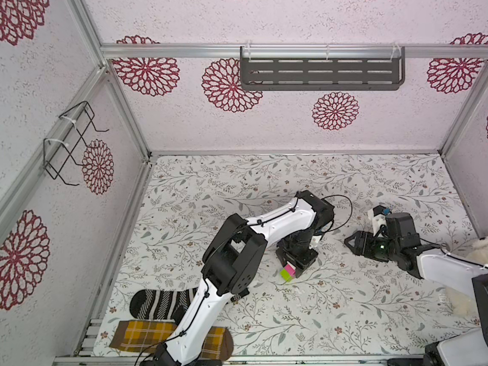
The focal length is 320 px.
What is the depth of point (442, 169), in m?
1.20
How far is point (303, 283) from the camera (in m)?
0.91
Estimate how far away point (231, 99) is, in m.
1.10
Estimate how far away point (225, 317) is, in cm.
84.8
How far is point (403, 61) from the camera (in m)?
0.93
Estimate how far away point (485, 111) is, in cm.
105.2
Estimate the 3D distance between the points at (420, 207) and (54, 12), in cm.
118.9
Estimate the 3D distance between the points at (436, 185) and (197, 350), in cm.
94.3
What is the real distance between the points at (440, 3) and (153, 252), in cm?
109.1
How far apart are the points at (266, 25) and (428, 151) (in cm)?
80.2
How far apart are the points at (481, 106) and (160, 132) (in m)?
1.15
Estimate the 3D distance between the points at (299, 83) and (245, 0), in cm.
26.3
